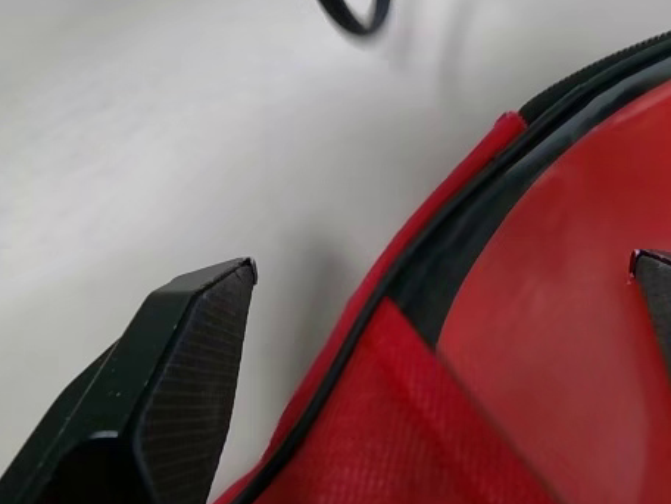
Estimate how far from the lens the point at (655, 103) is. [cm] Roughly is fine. Close to 12 centimeters.
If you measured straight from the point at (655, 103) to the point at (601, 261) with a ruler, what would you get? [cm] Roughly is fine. Just about 4 centimeters.
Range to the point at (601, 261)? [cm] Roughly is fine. The point at (601, 261) sits about 10 centimeters away.
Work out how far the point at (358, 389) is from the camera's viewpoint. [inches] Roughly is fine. Looks like 4 inches.
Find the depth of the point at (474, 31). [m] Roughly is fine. Approximately 0.16 meters.
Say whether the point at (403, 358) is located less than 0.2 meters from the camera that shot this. yes
